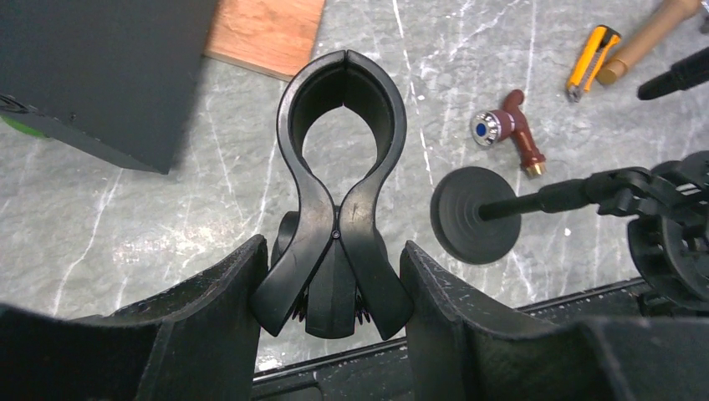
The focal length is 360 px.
- Tell me if the spot at pixel (425, 218) is beyond 800 millimeters from the camera. Answer yes or no.
- no
- Tell me if the spot at pixel (604, 63) is beyond 300 millimeters from the camera. Answer yes or no.
- yes
- How far into the scene is the spot at pixel (201, 190), counting from the camera?
- 338 millimeters
- Say the depth of the spot at pixel (340, 67).
- 126 millimeters
- What depth would a depth sensor at the camera report for the spot at pixel (610, 145)?
- 484 millimeters
- So how far is the spot at pixel (512, 304) from the spot at pixel (340, 67)?
- 372 millimeters
- From this vantage point, how far off is the spot at pixel (512, 304)?
- 406 millimeters
- Range to the spot at pixel (491, 321)?
- 69 millimeters
